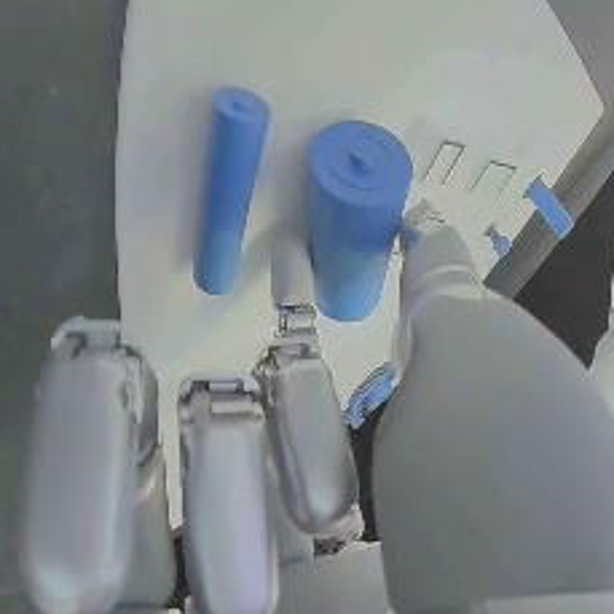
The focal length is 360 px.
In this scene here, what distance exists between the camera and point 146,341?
0.434ft

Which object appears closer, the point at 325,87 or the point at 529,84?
the point at 325,87

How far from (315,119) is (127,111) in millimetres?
57

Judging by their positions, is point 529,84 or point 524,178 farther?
point 524,178

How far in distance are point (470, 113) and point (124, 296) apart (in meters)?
0.158

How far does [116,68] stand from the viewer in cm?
7.2

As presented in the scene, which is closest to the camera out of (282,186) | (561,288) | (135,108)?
(135,108)

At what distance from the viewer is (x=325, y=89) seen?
104mm

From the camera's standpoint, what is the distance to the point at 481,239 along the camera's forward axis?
10.23 inches

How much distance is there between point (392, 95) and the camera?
12.0cm

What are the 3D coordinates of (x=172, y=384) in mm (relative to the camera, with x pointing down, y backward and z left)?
(28, -161, 62)

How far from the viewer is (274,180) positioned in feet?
0.390

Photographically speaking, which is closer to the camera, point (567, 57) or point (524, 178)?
point (567, 57)

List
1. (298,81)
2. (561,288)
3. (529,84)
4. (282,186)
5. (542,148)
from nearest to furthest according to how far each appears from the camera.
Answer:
(298,81), (282,186), (529,84), (542,148), (561,288)

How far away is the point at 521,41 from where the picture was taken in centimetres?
13.3

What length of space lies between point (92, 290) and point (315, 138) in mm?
82

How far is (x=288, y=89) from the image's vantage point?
0.321 feet

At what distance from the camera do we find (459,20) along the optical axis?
10.9 centimetres

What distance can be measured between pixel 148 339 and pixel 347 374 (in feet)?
0.646

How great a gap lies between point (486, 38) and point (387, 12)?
59 millimetres

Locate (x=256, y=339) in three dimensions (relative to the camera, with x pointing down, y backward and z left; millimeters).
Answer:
(13, -179, 25)

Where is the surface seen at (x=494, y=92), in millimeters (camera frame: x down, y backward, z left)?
(-87, -151, -89)
